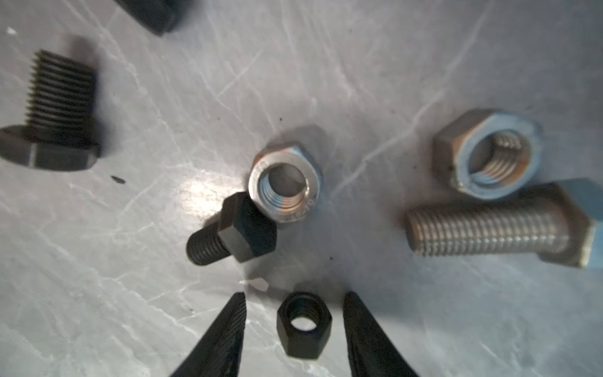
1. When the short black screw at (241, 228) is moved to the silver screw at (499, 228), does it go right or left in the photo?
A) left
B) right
B)
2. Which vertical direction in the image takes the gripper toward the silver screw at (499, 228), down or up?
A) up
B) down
A)
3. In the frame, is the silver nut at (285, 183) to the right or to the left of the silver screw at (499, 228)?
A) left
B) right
A)
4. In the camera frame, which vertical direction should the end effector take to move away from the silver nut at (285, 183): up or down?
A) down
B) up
A)
